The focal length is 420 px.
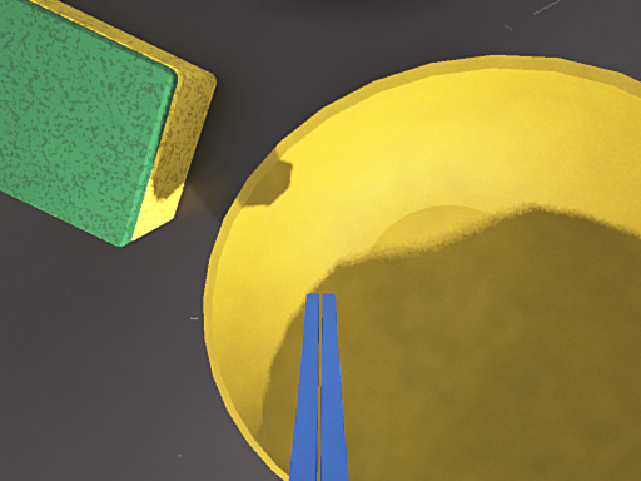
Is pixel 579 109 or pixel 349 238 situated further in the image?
pixel 349 238

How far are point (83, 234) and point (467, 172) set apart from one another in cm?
17.5

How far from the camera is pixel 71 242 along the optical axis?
20.3 centimetres

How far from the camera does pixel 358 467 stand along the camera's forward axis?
170mm

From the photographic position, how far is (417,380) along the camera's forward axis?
0.623ft

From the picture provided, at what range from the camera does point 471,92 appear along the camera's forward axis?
0.12 metres

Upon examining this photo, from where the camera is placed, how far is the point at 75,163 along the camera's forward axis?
146mm

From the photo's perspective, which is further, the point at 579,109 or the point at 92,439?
the point at 92,439

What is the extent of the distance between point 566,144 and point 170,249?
16.4 cm

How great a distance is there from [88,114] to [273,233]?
7.3cm

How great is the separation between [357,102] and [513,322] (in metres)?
0.12

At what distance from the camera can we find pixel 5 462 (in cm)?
26.2

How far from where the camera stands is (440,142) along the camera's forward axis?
0.15 metres

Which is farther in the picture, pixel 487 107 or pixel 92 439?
pixel 92 439

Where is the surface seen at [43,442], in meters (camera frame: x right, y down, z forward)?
(-0.166, 0.121, 0.251)

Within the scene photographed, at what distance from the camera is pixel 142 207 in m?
0.16

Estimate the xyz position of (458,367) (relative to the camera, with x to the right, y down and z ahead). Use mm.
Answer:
(61, 56, 187)
